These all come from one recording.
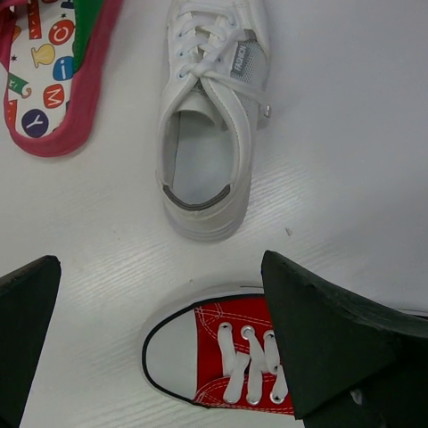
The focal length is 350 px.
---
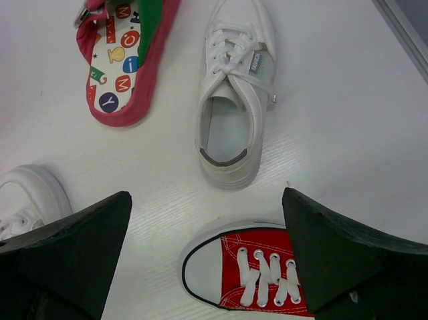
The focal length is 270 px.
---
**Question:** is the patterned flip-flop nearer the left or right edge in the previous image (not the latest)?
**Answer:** left

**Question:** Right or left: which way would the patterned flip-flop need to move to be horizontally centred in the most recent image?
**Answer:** right

